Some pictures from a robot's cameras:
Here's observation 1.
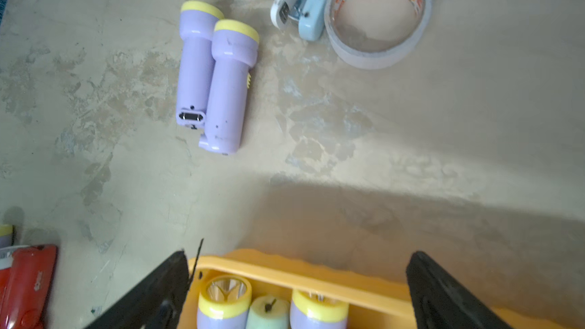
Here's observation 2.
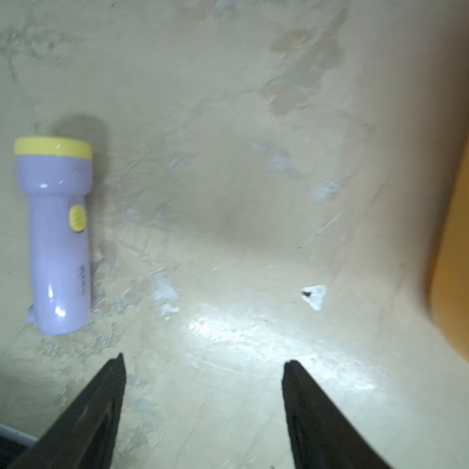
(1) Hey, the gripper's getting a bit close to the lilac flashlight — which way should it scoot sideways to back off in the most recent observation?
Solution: right
